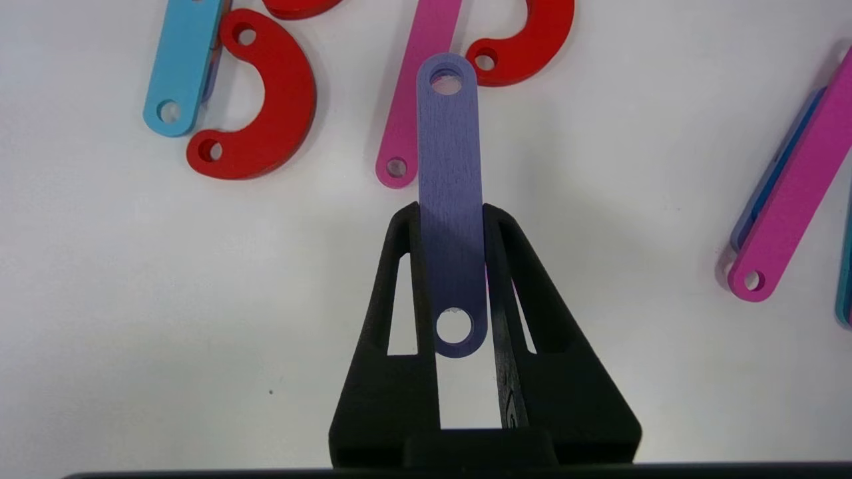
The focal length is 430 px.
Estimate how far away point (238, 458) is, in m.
0.18
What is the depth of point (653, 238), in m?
0.19
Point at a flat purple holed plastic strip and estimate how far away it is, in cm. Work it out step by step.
Location: (449, 200)
Edges: (419, 207), (482, 204)
Size in pixels = √((482 − 419)² + (207 − 204)²) = 63 px
Actual size ≈ 1.7 cm
Distance = focal length × actual size / size in pixels = 430 × 1.7 / 63 = 11.6 cm
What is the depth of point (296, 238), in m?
0.18
